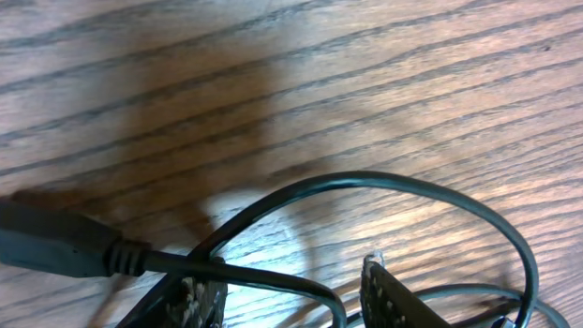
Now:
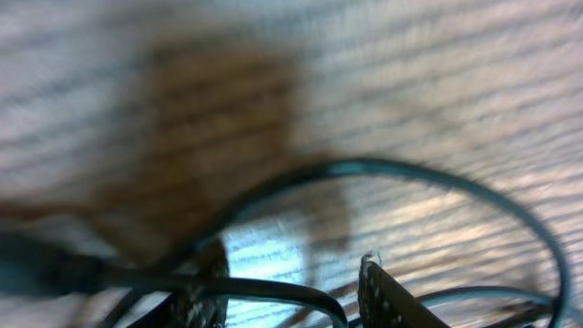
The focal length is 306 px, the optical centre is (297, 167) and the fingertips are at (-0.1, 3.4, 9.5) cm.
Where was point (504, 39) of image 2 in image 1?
[485, 67]
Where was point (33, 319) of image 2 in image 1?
[58, 320]
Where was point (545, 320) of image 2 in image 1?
[516, 313]
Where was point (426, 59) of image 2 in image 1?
[416, 83]
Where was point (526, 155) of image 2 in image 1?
[502, 168]
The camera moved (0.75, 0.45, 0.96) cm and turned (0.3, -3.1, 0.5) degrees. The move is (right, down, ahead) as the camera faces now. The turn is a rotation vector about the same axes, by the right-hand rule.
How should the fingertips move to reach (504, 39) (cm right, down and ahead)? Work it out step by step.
Match in image 1: (485, 67)
Lens distortion: small
Without the rotation = (485, 67) rotated by (-0.3, 3.1, -0.5) degrees = (507, 63)
Disparity in y = 63 - 39 = 24 px
Pixels from centre = 63 - 167 = -104 px
Depth = (focal length * move down - pixels from centre * move ahead) / disparity = (306 * 0.45 - (-104) * 0.96) / 24 = (137.7 - (-99.84)) / 24 = 237.54 / 24 = 9.9 cm
Right of the camera = (x - centre x) * depth / focal length = (504 - 297) * 9.9 / 306 = 6.7 cm
Down from the camera = (y - centre y) * depth / focal length = (39 - 167) * 9.9 / 306 = -4.1 cm
From the fingertips = (right, down, depth) - fingertips = (6.7, -4.1, 9.9) - (-0.1, 3.4, 9.5) = (6.8, -7.5, 0.4) cm
Would the fingertips close on that exact spot? no
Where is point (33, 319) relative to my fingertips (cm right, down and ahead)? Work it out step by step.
Match in image 1: (58, 320)
Lens distortion: small
Without the rotation = (58, 320) rotated by (-0.3, 3.1, -0.5) degrees = (84, 318)
Disparity in x = 84 - 33 = 51 px
Pixels from centre = 84 - 297 = -213 px
Depth = (focal length * move right - pixels from centre * move ahead) / disparity = (306 * 0.75 - (-213) * 0.96) / 51 = (229.5 - (-204.48)) / 51 = 433.98 / 51 = 8.5 cm
Right of the camera ~ -7.5 cm
Down from the camera ~ 4.3 cm
From the fingertips = (right, down, depth) - fingertips = (-7.5, 4.3, 8.5) - (-0.1, 3.4, 9.5) = (-7.4, 0.9, -1.0) cm
Would the fingertips close on that exact spot? no
